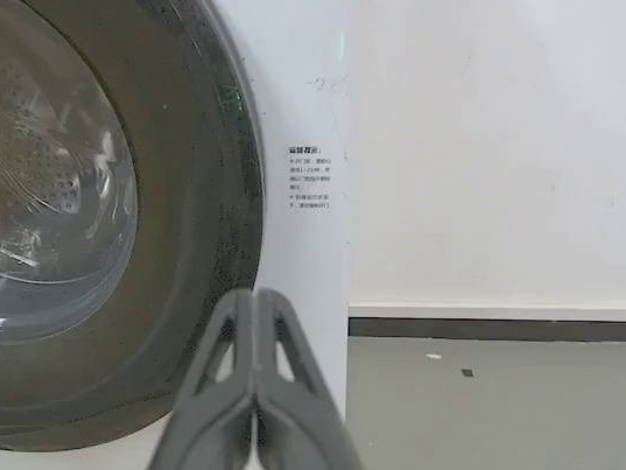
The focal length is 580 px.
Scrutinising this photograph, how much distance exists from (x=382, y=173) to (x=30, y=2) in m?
0.649

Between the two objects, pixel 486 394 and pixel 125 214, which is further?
pixel 486 394

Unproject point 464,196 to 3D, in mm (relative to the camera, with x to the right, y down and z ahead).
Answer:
(238, -59, 954)

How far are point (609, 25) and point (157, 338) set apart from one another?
761 mm

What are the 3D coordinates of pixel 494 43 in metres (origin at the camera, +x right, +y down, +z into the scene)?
(0.253, -0.267, 0.860)

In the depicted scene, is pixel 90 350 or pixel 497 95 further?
pixel 497 95

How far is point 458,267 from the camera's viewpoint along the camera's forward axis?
1.004m

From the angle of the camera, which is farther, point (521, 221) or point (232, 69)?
point (521, 221)

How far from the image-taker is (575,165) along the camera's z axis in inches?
36.59

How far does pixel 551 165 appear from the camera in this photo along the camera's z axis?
0.930m

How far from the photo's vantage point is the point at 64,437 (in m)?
0.480

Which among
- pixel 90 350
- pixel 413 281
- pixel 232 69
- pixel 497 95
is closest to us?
pixel 232 69

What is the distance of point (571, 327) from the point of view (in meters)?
1.044

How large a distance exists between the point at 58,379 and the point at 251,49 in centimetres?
31.6

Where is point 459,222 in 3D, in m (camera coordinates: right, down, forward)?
(0.236, -0.019, 0.971)

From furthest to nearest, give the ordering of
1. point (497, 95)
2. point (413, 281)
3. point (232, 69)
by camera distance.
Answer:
point (413, 281), point (497, 95), point (232, 69)

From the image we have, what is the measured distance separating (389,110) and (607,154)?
1.093ft

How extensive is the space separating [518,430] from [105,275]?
2.137ft

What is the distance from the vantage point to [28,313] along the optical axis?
19.78 inches

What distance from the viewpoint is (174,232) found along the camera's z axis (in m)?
0.404

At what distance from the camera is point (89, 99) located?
440 mm

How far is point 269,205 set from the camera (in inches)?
16.70

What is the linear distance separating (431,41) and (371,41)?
0.280 ft
